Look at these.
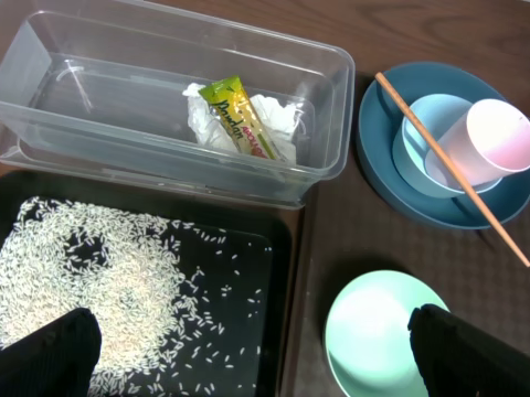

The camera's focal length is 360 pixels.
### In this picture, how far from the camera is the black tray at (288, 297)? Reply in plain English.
Roughly 33.9 centimeters from the viewpoint.

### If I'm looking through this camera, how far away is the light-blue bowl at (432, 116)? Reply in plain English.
Somewhere near 39.6 centimeters.

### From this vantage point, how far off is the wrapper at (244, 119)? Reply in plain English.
Somewhere near 35.0 centimeters.

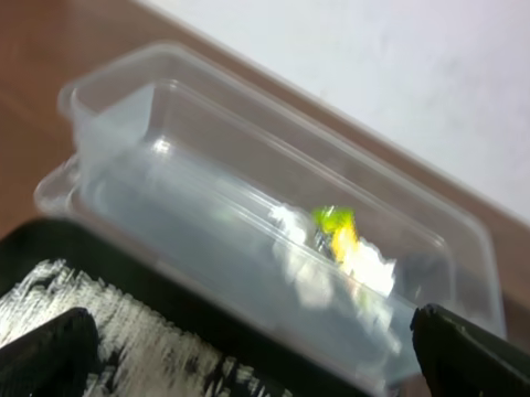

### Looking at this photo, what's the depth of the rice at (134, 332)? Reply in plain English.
It's roughly 23.6 centimeters from the lens.

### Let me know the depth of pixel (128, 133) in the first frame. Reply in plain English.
27.1 centimeters, roughly.

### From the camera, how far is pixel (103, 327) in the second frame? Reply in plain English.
That's 22.9 centimeters.

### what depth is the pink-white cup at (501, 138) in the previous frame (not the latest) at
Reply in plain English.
36.1 centimeters.

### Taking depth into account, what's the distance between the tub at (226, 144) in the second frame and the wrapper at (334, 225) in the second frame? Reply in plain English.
13.1 centimeters or so.

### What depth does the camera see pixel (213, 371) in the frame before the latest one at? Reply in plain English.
Depth: 31.2 centimeters.

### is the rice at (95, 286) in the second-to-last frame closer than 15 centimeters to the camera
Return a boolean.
False

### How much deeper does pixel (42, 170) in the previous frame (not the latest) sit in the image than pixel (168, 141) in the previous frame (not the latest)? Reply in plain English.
Pixel (42, 170) in the previous frame (not the latest) is farther by 7.6 centimeters.

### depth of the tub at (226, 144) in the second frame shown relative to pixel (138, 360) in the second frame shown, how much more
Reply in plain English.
12.3 centimeters more distance.

